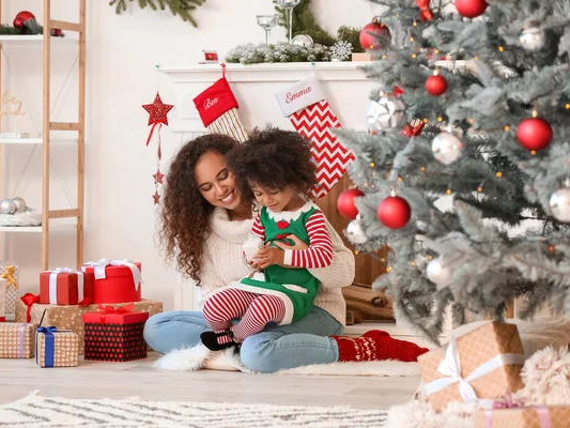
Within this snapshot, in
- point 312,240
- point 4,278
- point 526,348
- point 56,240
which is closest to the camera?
point 526,348

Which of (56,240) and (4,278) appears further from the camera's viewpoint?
(56,240)

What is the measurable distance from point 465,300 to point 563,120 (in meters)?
0.38

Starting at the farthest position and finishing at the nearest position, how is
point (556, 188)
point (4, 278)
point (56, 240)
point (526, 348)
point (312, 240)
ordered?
point (56, 240) > point (4, 278) > point (312, 240) > point (526, 348) > point (556, 188)

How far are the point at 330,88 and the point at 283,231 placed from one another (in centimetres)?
124

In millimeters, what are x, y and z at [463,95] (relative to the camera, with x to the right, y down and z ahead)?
(344, -227, 2807)

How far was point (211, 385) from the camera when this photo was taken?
12.8 ft

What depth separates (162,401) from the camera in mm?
3475

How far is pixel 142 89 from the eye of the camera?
6517 millimetres

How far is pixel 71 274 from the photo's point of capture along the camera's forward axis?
5015mm

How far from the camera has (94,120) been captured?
21.6 ft

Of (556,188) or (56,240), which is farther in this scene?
(56,240)

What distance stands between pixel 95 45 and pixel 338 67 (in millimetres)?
1541

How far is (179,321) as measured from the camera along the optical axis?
4.70 meters

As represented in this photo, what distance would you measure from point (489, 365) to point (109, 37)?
13.4 feet

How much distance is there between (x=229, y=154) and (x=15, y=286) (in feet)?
6.26

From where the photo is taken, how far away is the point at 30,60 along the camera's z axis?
6679 millimetres

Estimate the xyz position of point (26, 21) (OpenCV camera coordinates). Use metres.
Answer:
(-1.10, -0.82, 6.21)

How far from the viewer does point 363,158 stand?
2.89 metres

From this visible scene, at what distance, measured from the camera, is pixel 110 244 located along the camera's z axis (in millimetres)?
6617

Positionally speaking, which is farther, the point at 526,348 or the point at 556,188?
the point at 526,348

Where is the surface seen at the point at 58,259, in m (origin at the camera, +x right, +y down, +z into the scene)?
(-1.04, 0.21, 6.69)

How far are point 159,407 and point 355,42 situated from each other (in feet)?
8.55
